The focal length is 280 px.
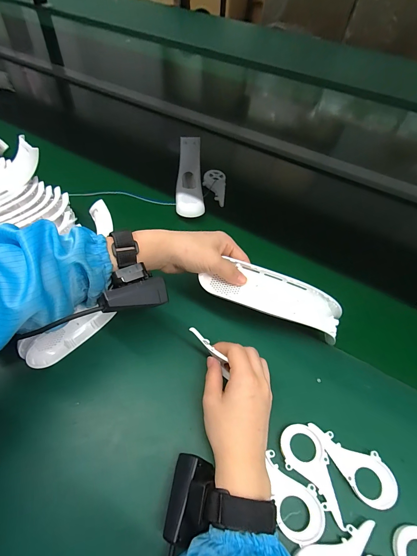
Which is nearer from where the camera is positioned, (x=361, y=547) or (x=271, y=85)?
(x=361, y=547)

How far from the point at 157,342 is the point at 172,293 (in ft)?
0.243

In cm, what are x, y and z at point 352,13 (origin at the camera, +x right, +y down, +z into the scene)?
(59.0, -110.0, 133.5)

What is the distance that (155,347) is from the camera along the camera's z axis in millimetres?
371

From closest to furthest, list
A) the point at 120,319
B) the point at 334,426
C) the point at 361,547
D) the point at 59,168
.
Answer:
the point at 361,547, the point at 334,426, the point at 120,319, the point at 59,168

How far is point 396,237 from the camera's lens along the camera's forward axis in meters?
1.192

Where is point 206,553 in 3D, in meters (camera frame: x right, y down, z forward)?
(-0.003, 0.218, 0.206)

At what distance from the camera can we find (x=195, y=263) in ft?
1.078

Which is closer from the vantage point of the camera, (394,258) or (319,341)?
(319,341)

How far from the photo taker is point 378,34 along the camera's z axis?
1330 millimetres

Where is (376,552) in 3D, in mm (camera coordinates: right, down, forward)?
(152, 254, 256)

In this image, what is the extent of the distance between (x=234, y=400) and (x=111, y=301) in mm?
153

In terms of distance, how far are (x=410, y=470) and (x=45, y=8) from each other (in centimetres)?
189.0

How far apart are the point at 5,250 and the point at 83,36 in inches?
54.46

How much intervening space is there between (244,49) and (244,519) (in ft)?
4.982

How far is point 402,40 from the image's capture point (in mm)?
1298

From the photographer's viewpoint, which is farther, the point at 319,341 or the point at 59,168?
the point at 59,168

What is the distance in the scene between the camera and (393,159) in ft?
5.911

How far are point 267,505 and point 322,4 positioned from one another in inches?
70.80

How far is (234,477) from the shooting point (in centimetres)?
24.1

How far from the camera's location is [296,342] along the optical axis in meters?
0.379

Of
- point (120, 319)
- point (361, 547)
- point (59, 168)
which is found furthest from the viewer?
point (59, 168)

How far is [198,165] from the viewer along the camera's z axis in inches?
23.63
